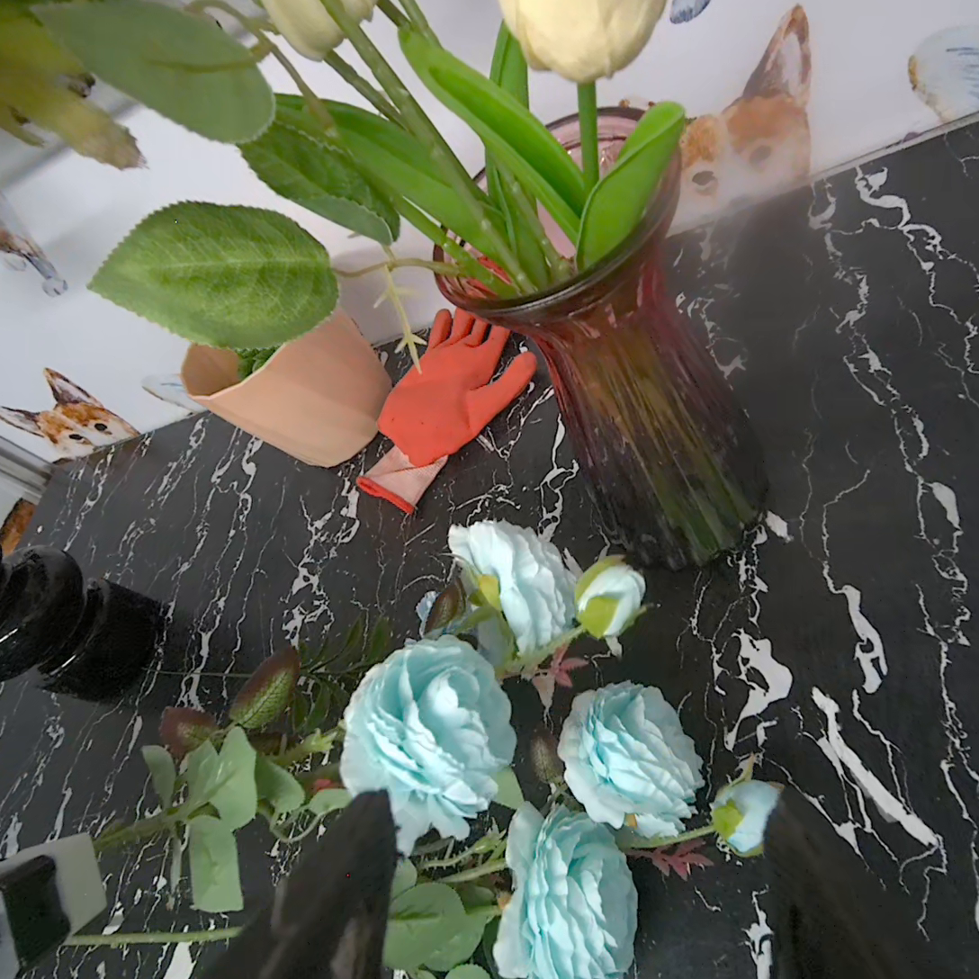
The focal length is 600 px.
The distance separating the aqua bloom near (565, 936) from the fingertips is 7.5 in.
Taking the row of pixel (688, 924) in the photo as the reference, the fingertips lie above it.
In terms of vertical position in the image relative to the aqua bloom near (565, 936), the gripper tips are further up.
